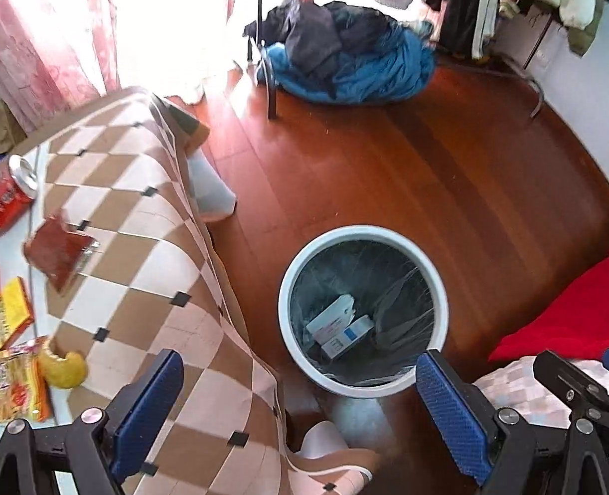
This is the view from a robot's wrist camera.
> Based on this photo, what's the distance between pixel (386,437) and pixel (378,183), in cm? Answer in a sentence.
Measured in 3D, the distance from pixel (386,437) to pixel (378,183) is 65.5 centimetres.
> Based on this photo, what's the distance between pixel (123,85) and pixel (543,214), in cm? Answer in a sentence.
Measured in 3D, the distance from pixel (123,85) to pixel (543,214) is 148.8 centimetres.
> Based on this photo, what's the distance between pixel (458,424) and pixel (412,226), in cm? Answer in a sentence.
Measured in 3D, the distance from pixel (458,424) to pixel (412,226) is 75.8 centimetres.
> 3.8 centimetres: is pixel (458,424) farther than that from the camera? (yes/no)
Yes
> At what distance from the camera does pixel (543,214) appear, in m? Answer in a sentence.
Relative to the camera, pixel (543,214) sits at a depth of 0.853 metres.
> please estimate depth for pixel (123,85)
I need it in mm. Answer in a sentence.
Looking through the camera, pixel (123,85) is about 745 millimetres away.
